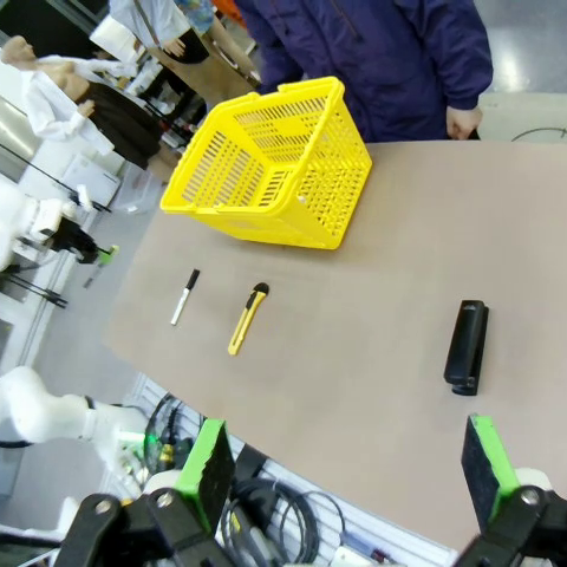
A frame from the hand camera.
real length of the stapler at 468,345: 4.8 inches
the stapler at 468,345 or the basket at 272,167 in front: the stapler
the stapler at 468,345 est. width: 1.6 inches
